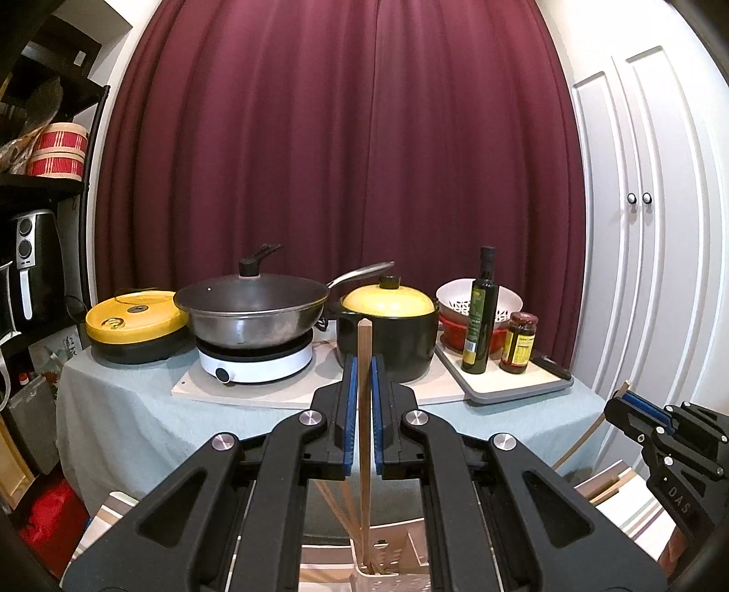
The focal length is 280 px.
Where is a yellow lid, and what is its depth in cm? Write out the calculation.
Pixel: (388, 298)
Edge pixels: (345, 296), (427, 296)
Span in the image = 427 - 345 = 82 px
Actual span ~ 16.9 cm
Distance from the camera = focal length * actual span / span in the image = 280 * 16.9 / 82 = 57.7 cm
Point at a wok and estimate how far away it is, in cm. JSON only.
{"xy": [251, 309], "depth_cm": 42.6}
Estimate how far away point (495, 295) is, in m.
0.530
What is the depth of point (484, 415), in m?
0.467
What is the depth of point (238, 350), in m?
0.466
